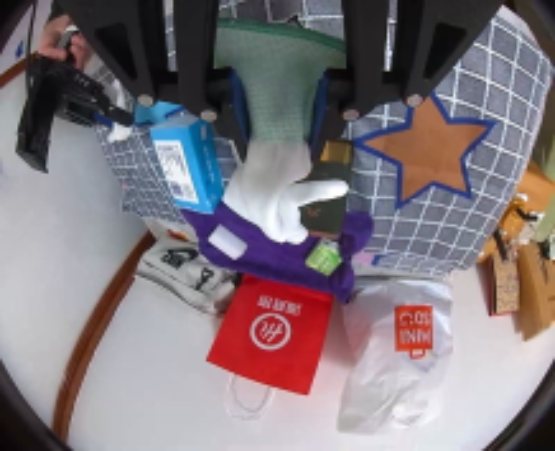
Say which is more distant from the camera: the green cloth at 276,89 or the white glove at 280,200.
the white glove
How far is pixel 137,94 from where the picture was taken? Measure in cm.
approximately 5.8 cm
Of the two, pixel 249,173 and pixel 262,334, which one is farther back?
pixel 262,334
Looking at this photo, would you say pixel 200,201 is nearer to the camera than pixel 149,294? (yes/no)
yes
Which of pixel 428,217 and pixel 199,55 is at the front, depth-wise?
pixel 199,55
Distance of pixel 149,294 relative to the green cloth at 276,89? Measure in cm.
approximately 79.5 cm
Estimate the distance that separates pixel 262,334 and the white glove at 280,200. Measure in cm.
approximately 38.1 cm
